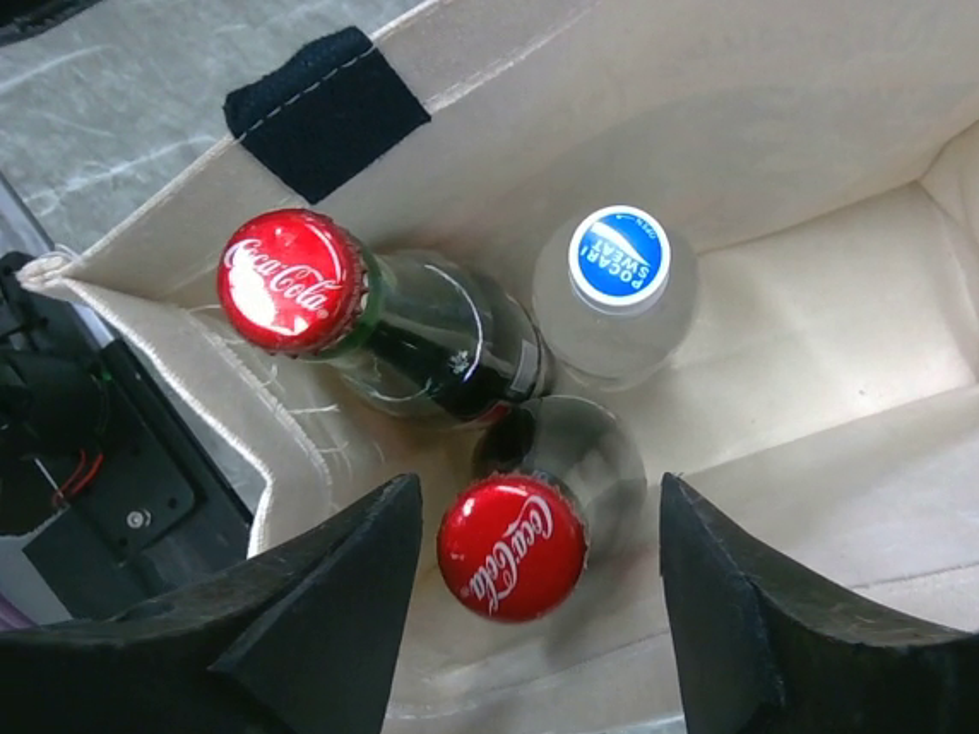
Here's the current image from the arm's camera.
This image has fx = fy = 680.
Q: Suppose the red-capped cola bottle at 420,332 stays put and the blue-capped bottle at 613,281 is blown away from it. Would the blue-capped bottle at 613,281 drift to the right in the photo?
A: Yes
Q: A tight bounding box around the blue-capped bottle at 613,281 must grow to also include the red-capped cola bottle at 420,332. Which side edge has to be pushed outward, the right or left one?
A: Left
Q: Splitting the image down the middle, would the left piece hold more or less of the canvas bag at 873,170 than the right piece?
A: Less
